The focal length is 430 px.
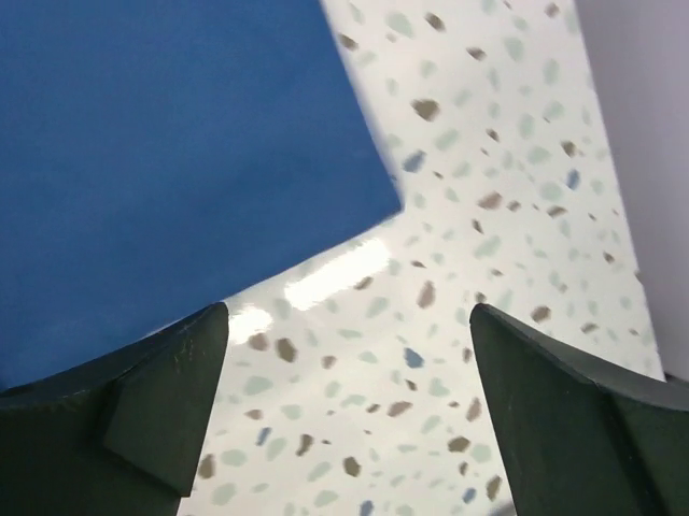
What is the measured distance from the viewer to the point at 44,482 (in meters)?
0.06

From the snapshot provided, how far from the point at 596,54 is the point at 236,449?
43.5 centimetres

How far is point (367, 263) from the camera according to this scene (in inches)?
12.38

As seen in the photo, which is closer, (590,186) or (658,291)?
(590,186)

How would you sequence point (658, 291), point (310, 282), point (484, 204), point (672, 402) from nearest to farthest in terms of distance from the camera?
point (672, 402) → point (310, 282) → point (484, 204) → point (658, 291)

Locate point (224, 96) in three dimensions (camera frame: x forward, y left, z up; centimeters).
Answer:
(25.9, 7.9, 10.4)

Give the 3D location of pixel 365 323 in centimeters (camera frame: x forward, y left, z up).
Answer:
(32.4, -0.9, -4.4)

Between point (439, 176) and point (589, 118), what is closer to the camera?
point (439, 176)

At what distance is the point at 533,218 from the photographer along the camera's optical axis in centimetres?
34.8

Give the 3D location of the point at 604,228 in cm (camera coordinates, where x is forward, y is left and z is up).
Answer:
(37.4, -22.4, 3.2)

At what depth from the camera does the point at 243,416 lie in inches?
12.23

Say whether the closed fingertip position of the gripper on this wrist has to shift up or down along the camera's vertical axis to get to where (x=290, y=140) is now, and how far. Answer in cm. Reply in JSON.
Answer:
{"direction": "up", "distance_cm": 9.8}

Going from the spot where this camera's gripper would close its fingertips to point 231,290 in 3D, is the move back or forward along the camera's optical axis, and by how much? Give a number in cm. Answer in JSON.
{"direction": "forward", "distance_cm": 13.1}

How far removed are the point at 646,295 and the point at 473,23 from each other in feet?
1.08

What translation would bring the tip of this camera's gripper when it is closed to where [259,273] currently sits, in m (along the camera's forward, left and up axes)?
(0.133, 0.061, 0.012)

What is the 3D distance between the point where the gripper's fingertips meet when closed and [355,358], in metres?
0.19

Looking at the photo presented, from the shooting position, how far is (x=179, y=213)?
10.37 inches

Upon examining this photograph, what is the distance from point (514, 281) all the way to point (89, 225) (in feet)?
1.03

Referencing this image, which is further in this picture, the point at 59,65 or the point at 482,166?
the point at 482,166

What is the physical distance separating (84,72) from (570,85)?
341mm

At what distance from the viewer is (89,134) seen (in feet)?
0.80

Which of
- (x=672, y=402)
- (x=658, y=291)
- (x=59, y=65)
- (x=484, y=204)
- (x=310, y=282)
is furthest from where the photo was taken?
(x=658, y=291)

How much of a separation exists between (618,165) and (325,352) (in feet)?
1.04

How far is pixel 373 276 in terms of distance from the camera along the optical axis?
0.32 meters

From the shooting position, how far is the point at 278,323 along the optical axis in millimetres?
304

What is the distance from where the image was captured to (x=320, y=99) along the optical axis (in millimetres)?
274

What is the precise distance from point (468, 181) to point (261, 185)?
157mm
